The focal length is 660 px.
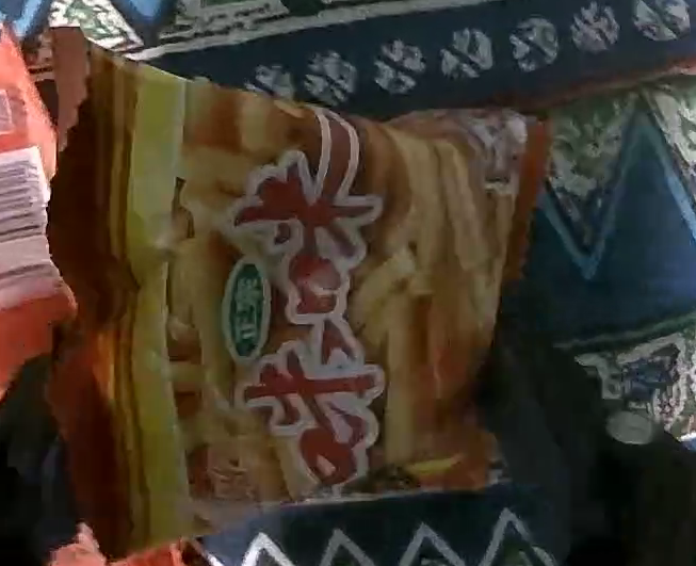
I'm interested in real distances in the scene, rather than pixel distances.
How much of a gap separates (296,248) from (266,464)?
0.031m

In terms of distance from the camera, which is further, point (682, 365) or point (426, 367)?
point (682, 365)

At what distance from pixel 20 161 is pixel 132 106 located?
0.193 feet

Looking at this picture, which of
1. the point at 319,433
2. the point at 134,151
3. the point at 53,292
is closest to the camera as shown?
the point at 134,151

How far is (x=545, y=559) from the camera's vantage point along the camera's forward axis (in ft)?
0.451

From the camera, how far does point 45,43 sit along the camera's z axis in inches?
5.13

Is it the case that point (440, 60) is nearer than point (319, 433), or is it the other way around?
point (319, 433)

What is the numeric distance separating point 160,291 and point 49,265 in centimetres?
5.6

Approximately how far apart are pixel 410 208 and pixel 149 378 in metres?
0.043

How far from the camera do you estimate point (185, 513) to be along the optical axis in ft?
0.293

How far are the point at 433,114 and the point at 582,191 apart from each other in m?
0.034

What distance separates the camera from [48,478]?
3.04 inches

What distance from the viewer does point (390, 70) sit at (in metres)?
0.129

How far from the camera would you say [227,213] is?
79 mm

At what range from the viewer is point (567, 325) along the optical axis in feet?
0.432

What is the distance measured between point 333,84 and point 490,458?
8.5cm

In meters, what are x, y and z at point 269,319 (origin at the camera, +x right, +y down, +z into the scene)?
(-0.010, 0.005, 0.085)

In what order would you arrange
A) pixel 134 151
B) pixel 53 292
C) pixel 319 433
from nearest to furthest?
pixel 134 151 → pixel 319 433 → pixel 53 292

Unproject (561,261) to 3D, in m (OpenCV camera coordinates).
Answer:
(0.043, -0.003, 0.129)

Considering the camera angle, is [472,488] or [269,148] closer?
[269,148]

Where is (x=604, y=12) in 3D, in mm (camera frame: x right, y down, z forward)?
(53, -52, 117)

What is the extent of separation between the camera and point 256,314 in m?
0.084

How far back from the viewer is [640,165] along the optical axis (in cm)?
12.0
